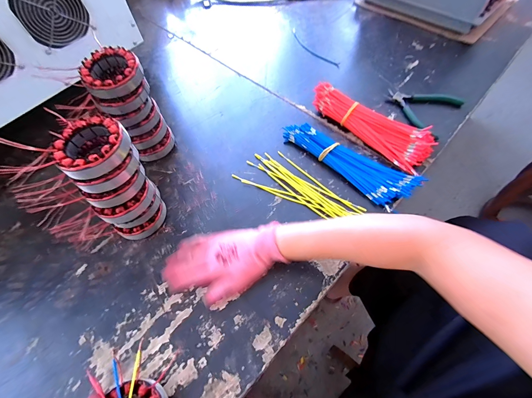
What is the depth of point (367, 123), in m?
0.510
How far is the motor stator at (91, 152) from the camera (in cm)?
34.4
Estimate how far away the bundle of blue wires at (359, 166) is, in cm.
50.5
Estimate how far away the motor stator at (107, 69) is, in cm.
42.4
